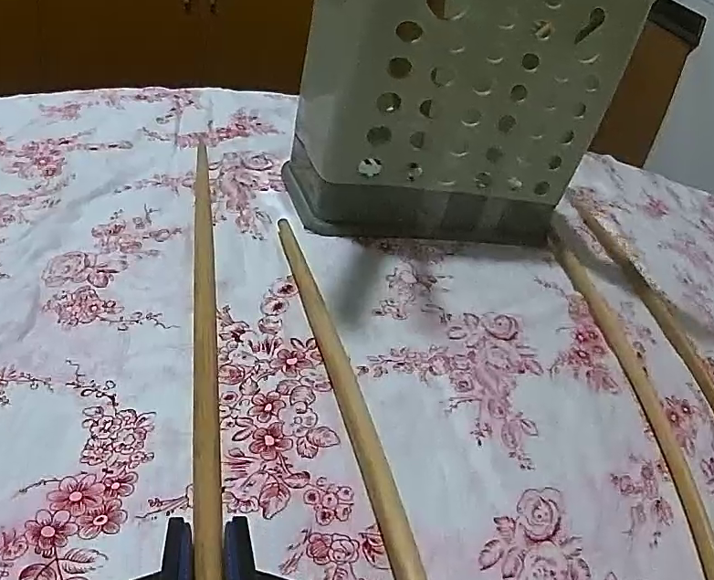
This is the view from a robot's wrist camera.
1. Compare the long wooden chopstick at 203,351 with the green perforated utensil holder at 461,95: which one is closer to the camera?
long wooden chopstick
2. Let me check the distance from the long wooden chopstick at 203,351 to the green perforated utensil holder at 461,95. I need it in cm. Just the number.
14
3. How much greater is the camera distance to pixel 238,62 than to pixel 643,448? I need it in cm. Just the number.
112
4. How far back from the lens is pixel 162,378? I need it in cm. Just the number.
15
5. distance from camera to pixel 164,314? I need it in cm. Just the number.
18
